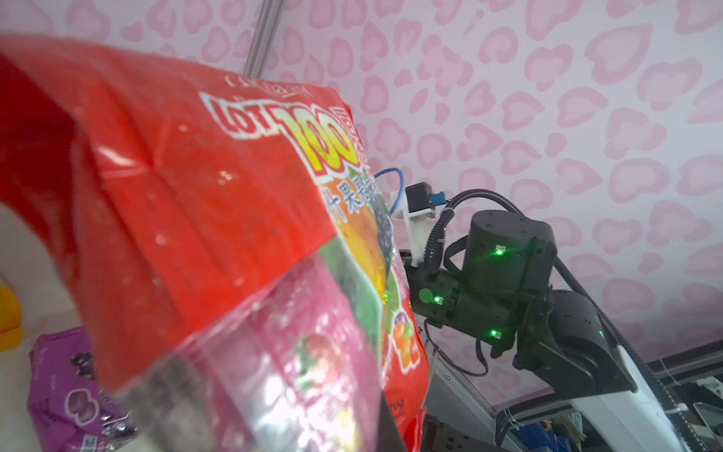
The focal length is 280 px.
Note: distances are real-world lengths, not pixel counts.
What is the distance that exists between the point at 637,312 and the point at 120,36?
1.024m

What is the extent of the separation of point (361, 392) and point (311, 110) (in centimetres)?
8.6

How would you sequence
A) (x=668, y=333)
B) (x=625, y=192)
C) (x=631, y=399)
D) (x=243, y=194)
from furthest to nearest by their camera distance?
(x=668, y=333)
(x=625, y=192)
(x=631, y=399)
(x=243, y=194)

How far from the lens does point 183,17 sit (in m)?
0.505

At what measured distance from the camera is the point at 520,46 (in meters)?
0.488

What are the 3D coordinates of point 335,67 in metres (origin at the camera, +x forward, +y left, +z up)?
(0.631, 0.061, 0.332)

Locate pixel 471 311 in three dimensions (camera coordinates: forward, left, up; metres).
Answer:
(0.289, -0.110, -0.081)

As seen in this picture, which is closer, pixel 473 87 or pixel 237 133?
pixel 237 133

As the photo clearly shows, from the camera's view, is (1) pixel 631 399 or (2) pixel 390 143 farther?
(2) pixel 390 143

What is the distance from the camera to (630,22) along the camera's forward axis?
427 mm

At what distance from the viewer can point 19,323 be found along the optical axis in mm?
325

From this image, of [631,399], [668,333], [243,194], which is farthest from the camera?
[668,333]

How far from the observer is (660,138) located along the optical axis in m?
0.455

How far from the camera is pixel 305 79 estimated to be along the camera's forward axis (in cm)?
67.4

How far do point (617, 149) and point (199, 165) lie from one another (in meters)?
0.627

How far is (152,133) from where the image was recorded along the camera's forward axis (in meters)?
0.050

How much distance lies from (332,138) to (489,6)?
543mm

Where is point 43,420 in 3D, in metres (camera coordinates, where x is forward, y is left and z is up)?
(0.283, 0.346, -0.198)

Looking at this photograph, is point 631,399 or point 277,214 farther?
point 631,399

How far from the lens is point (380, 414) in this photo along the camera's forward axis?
6.5 cm

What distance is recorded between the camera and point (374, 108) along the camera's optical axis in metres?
0.629

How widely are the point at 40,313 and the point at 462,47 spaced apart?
2.547 ft

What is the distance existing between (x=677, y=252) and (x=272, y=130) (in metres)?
0.695
